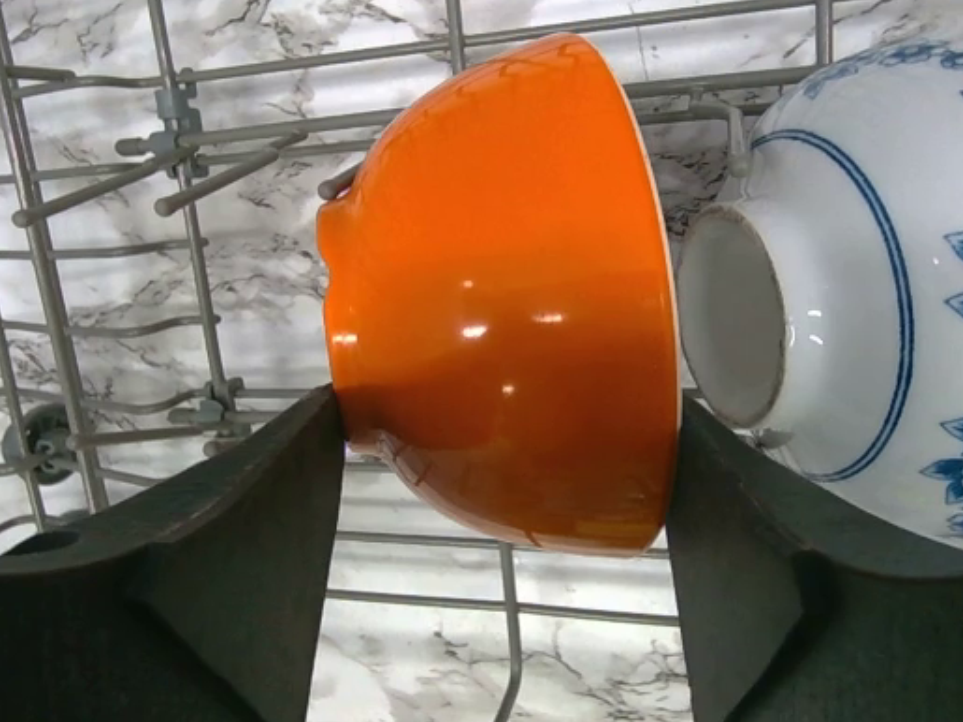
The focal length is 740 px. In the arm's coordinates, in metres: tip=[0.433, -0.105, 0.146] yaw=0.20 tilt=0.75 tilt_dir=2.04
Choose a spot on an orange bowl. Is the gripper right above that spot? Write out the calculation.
Orange bowl: pixel (500, 313)
Where the gripper would land: (504, 405)
Gap right in the image ≈ 0.007 m
Gap up in the image ≈ 0.023 m
Image right, in the arm's axes = (cos(yaw), sin(yaw)) = (cos(0.20), sin(0.20)) = (0.980, 0.199)
Image up, in the arm's axes = (-sin(yaw), cos(yaw)) = (-0.199, 0.980)
Move = gap right × image right + gap up × image up = 0.007 × (0.980, 0.199) + 0.023 × (-0.199, 0.980) = (0.002, 0.024) m
Goal = tip + move = (0.433, -0.105) + (0.002, 0.024) = (0.435, -0.081) m
Length of the move = √(0.002² + 0.024²) = 0.024 m
Lined up (within 0.02 m)? 0.024 ≥ 0.02, so no
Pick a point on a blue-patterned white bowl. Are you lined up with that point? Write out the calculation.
Blue-patterned white bowl: pixel (902, 302)
Where the gripper would land: (504, 405)
Gap right in the image ≈ 0.071 m
Gap up in the image ≈ 0.024 m
Image right, in the arm's axes = (cos(yaw), sin(yaw)) = (cos(0.20), sin(0.20)) = (0.980, 0.199)
Image up, in the arm's axes = (-sin(yaw), cos(yaw)) = (-0.199, 0.980)
Move = gap right × image right + gap up × image up = 0.071 × (0.980, 0.199) + 0.024 × (-0.199, 0.980) = (0.065, 0.038) m
Goal = tip + move = (0.433, -0.105) + (0.065, 0.038) = (0.498, -0.067) m
Length of the move = √(0.065² + 0.038²) = 0.075 m
Lined up (within 0.02 m)? 0.075 ≥ 0.02, so no
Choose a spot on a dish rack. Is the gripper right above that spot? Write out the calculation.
Dish rack: pixel (201, 173)
Where the gripper would land: (504, 405)
Gap right in the image ≈ -0.143 m
Gap up in the image ≈ 0.050 m
Image right, in the arm's axes = (cos(yaw), sin(yaw)) = (cos(0.20), sin(0.20)) = (0.980, 0.199)
Image up, in the arm's axes = (-sin(yaw), cos(yaw)) = (-0.199, 0.980)
Move = gap right × image right + gap up × image up = -0.143 × (0.980, 0.199) + 0.050 × (-0.199, 0.980) = (-0.150, 0.021) m
Goal = tip + move = (0.433, -0.105) + (-0.150, 0.021) = (0.283, -0.084) m
Length of the move = √((-0.150)² + 0.021²) = 0.151 m
Lined up (within 0.02 m)? 0.151 ≥ 0.02, so no
